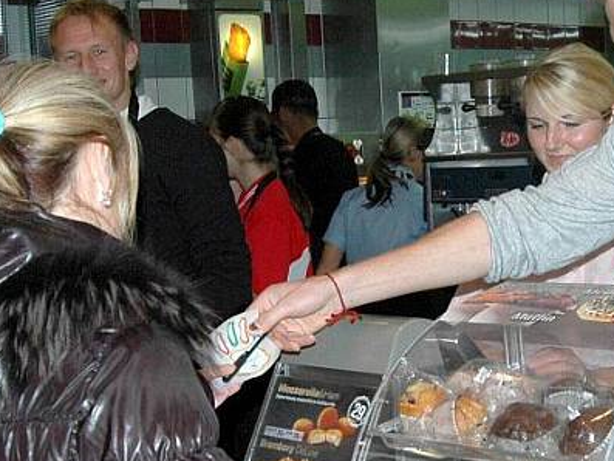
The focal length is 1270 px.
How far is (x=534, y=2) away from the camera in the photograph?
9.93m

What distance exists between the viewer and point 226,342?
90.0 inches

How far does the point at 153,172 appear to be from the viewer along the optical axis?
3588mm

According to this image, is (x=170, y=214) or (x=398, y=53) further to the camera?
(x=398, y=53)

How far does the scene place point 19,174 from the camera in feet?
5.21

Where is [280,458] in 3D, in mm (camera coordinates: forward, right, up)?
(2488, -52, -449)

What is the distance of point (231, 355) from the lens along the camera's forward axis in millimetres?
2282

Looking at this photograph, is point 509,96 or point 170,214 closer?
point 170,214

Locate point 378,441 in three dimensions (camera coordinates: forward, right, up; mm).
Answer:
(2140, 121, -359)

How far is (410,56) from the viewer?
8172 millimetres

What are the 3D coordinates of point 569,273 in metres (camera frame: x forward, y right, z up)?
(3.17, 0.67, -0.11)

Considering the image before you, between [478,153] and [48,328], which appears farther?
[478,153]

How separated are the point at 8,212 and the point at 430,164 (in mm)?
3865

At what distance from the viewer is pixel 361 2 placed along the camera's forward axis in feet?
26.6

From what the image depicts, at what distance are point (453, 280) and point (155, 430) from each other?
3.82ft

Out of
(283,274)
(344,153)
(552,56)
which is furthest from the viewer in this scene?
(344,153)

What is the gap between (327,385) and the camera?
8.33ft

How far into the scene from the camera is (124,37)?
3655 millimetres

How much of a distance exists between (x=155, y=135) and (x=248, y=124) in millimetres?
1445

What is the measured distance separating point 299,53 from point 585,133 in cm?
535

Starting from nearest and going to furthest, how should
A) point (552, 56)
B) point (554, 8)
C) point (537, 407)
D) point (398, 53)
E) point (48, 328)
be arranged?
1. point (48, 328)
2. point (537, 407)
3. point (552, 56)
4. point (398, 53)
5. point (554, 8)

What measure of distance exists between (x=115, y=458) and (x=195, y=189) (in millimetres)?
2220

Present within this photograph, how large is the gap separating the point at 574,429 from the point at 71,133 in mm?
858
